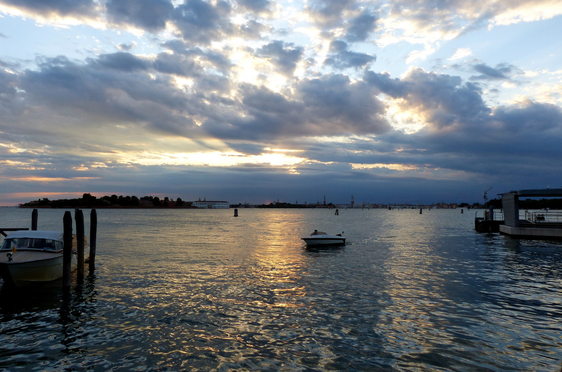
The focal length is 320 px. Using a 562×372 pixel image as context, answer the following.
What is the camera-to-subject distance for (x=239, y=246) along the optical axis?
4362cm

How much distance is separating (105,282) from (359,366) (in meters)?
18.7

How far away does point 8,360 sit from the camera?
10.8 m

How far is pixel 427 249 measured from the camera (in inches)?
1626

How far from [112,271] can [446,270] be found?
27.3m

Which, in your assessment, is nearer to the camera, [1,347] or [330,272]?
[1,347]

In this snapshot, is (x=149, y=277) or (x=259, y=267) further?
(x=259, y=267)

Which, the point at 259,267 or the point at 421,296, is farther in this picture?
the point at 259,267

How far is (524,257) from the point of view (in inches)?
1286

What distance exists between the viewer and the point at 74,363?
418 inches

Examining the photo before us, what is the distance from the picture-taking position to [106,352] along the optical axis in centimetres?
1139

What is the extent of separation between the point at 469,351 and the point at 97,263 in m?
29.6

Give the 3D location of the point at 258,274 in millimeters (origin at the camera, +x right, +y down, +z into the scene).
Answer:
(-1783, 6851, 25094)

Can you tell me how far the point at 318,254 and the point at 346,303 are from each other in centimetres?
1986

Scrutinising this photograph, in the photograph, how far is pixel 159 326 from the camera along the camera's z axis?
13.8 metres

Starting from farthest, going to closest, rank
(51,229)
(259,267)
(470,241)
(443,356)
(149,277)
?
(51,229) → (470,241) → (259,267) → (149,277) → (443,356)

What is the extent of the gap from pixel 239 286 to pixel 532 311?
15910mm

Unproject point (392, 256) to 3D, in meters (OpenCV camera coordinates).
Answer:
(11.95, 7.57, 34.47)

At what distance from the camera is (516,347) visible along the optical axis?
11.7 meters

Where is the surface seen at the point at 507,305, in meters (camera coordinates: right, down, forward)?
(11.76, 6.21, 16.77)

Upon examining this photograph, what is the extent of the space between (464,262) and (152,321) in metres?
28.4

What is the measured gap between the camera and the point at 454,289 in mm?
20172

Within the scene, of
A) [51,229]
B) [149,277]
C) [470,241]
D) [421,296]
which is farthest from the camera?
[51,229]
